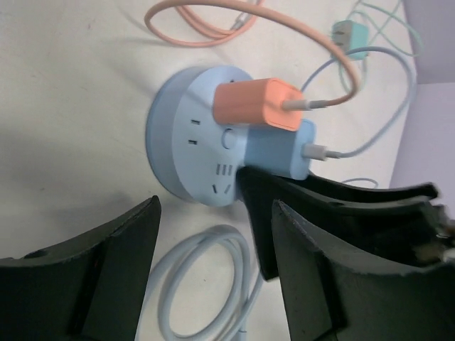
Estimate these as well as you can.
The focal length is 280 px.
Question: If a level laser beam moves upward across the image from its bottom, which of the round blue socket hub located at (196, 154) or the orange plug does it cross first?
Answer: the round blue socket hub

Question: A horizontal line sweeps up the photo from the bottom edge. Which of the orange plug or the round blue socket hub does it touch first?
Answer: the round blue socket hub

